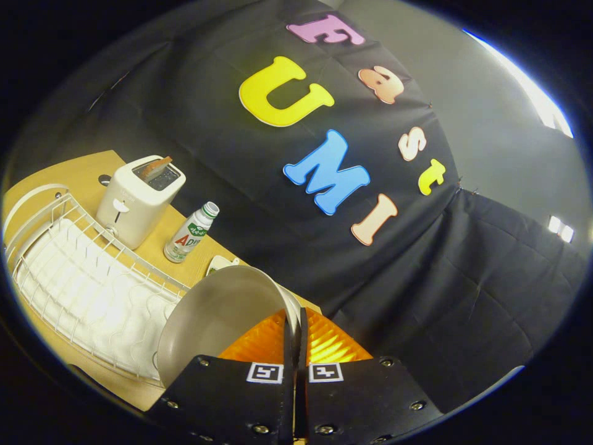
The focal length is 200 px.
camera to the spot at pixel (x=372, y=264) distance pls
109.1 cm
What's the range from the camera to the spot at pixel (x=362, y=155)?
83.5 cm
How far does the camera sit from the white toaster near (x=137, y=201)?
27.0 cm
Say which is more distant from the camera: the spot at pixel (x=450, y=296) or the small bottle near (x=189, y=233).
the spot at pixel (x=450, y=296)
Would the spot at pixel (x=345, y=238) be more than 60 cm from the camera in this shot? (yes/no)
yes
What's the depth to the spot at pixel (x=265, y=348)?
8.3 cm
